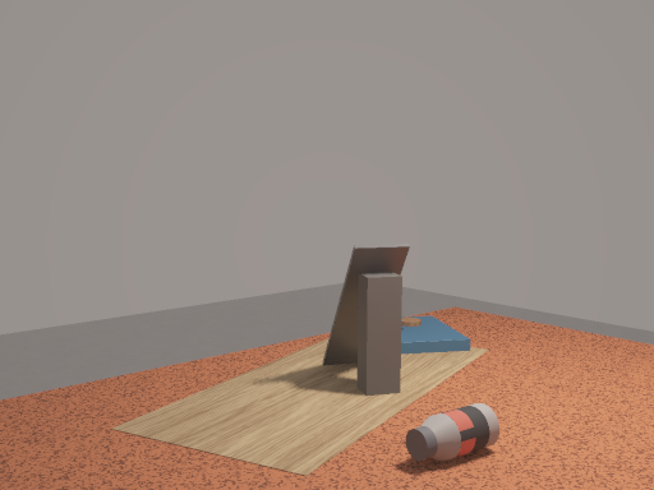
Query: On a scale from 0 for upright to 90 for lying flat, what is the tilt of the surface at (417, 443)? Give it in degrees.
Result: 0 deg
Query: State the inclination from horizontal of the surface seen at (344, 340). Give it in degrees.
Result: 53 deg
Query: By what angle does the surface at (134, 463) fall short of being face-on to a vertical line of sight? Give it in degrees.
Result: 0 deg
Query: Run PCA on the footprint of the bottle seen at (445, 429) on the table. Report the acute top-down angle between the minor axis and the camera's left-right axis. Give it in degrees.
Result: 53 deg
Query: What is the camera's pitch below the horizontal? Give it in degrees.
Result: 7 deg
